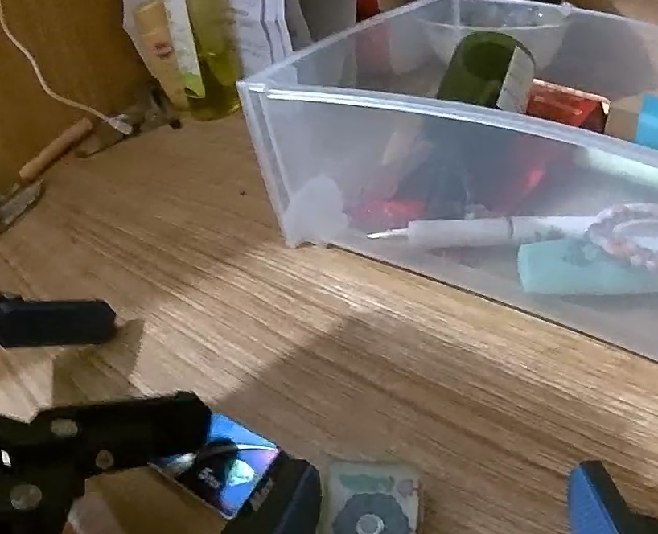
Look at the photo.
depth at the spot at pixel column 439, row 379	153 mm
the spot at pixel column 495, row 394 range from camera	144 mm
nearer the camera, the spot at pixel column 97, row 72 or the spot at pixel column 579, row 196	the spot at pixel column 579, row 196
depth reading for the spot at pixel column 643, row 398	129 mm
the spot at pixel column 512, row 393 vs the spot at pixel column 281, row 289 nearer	the spot at pixel column 512, row 393
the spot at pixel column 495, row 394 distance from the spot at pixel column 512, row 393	5 mm
